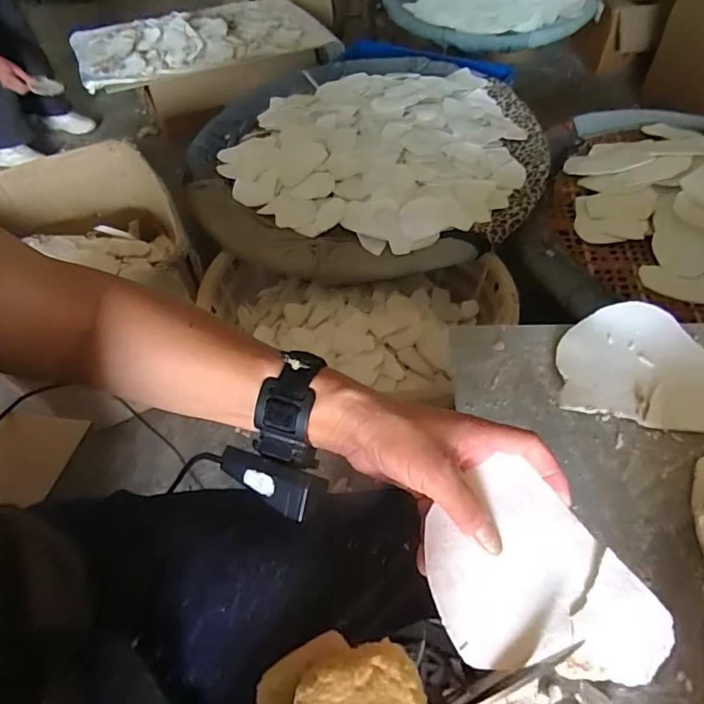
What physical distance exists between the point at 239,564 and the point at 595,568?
26.2 cm

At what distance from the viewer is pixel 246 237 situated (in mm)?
986

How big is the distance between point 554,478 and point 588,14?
209.8 centimetres

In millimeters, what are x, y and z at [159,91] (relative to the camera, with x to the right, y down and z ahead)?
(-721, -988, 1718)

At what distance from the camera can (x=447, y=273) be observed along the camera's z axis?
1.08 metres

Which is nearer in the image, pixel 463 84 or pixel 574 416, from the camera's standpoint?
pixel 574 416

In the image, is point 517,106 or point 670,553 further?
point 517,106

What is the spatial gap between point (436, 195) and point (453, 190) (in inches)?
1.67

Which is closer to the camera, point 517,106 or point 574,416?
point 574,416

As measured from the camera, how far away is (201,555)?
1.391 feet

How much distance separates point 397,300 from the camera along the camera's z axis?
38.67 inches

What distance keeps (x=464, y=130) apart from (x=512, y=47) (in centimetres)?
92.8

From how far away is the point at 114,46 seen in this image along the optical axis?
1701 millimetres

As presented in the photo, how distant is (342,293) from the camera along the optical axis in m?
1.00

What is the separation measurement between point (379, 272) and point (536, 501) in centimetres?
63.5

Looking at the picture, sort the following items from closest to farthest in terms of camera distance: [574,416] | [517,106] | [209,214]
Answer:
1. [574,416]
2. [209,214]
3. [517,106]

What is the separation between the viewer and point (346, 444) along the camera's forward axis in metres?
0.32

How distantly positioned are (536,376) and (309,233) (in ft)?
2.18

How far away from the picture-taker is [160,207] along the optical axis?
4.119 feet

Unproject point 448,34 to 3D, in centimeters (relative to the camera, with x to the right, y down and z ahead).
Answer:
(39.1, -128.7, 176.7)

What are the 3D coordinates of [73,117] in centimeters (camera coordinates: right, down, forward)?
(-114.4, -98.3, 191.9)

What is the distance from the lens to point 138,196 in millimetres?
1248

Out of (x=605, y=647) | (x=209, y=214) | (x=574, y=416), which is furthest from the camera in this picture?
(x=209, y=214)
